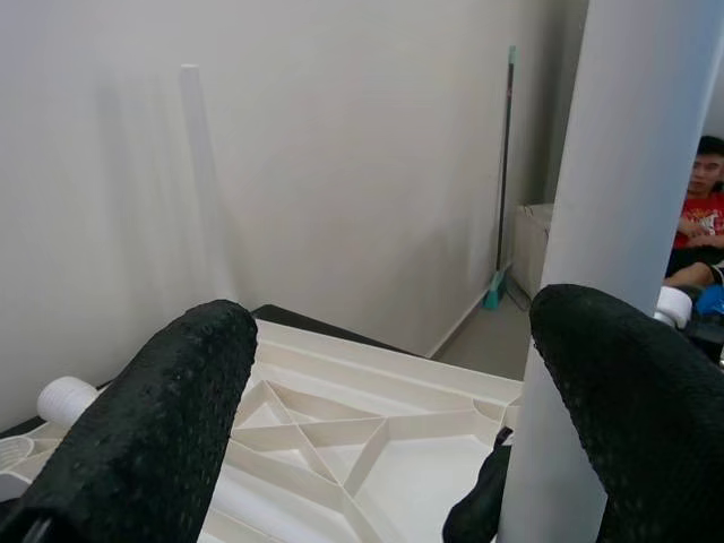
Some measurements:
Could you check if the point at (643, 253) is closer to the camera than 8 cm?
Nope

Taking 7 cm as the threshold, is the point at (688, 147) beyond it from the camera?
Yep

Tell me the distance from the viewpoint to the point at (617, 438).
7.3 cm

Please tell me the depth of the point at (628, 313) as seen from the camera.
8.0 cm

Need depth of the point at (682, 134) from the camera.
10.9 cm

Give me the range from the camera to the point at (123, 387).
6.4 cm

